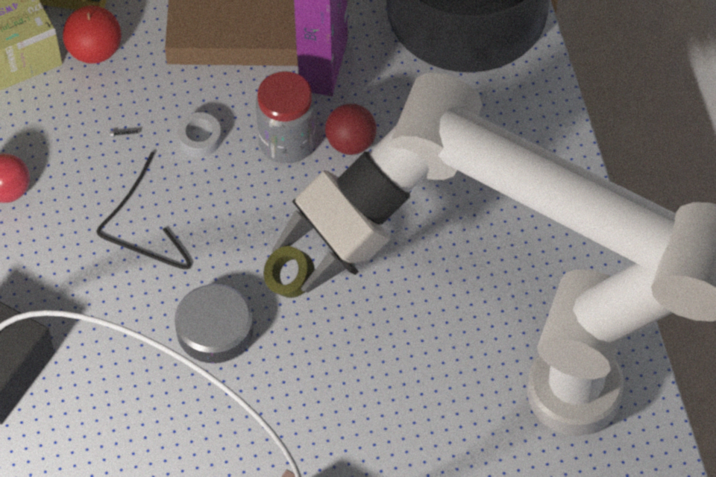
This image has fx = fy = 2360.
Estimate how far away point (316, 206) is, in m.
2.53
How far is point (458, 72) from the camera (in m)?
2.78
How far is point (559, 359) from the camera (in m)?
2.42
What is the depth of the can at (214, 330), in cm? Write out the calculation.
Actual size ≈ 8.8 cm
Endpoints: (208, 285), (219, 362)
Size in pixels = sqrt((219 - 208)^2 + (362 - 285)^2) = 78 px
Depth = focal length * actual size / size in pixels = 2360 * 8.8 / 78 = 266.3 cm
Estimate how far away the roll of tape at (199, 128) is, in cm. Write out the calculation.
Actual size ≈ 5.3 cm
Endpoints: (199, 112), (199, 156)
Size in pixels = 156 - 112 = 44 px
Depth = focal length * actual size / size in pixels = 2360 * 5.3 / 44 = 284.3 cm
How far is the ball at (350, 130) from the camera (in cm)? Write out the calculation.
Actual size ≈ 5.8 cm
Endpoints: (350, 103), (350, 154)
Size in pixels = 154 - 103 = 51 px
Depth = focal length * actual size / size in pixels = 2360 * 5.8 / 51 = 268.4 cm
